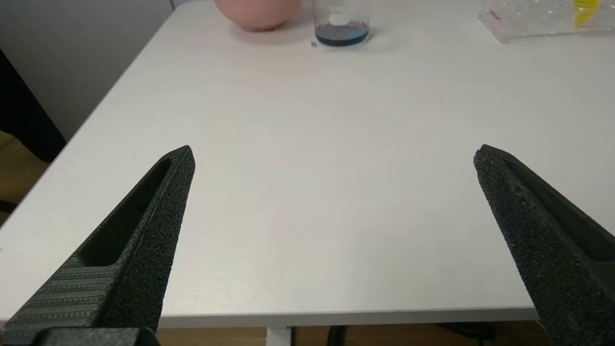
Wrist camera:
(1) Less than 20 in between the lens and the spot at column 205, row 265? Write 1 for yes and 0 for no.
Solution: 1
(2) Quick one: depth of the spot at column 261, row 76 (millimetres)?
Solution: 428 mm.
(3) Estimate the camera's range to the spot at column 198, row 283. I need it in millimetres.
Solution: 244 mm.
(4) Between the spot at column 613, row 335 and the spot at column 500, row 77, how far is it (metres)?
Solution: 0.382 m.
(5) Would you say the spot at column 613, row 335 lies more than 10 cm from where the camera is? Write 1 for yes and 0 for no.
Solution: 0
